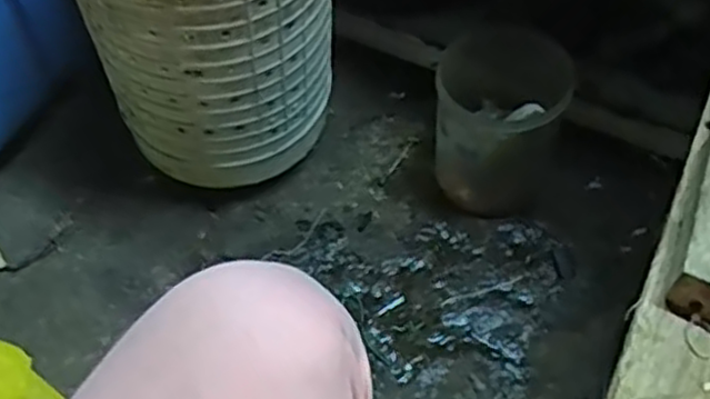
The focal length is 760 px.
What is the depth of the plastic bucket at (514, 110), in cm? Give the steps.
Edges: (504, 26), (504, 215)
Actual size ~ 21.4 cm
Apparent size = 215 - 26 = 189 px
Depth = focal length * actual size / apparent size = 760 * 21.4 / 189 = 86.1 cm
